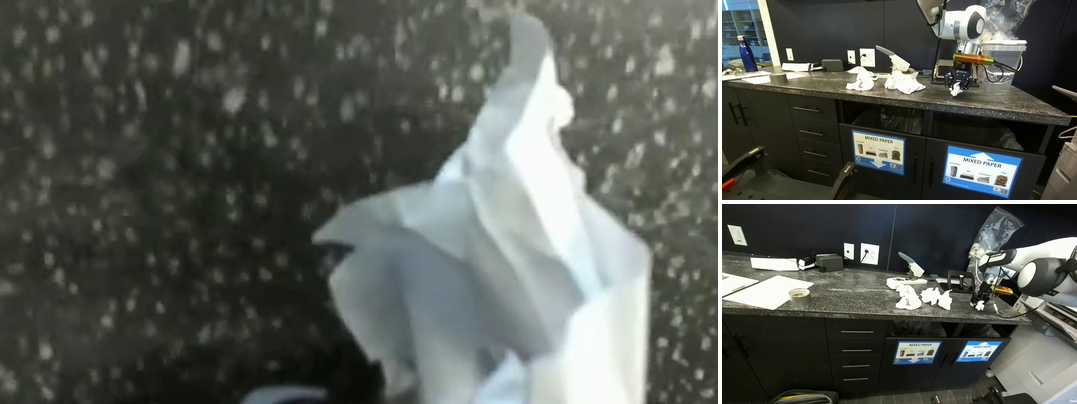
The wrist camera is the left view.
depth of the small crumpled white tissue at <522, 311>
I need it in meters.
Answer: It's roughly 0.124 meters from the lens.
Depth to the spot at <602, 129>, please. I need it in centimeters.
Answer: Around 17.2 centimeters.
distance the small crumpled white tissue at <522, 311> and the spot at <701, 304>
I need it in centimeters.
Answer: Estimated: 7.2 centimeters.
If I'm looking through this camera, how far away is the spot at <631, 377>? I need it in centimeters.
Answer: Somewhere near 12.3 centimeters.
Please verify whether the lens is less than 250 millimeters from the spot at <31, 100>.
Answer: Yes
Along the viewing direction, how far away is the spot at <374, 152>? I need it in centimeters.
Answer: About 16.3 centimeters.
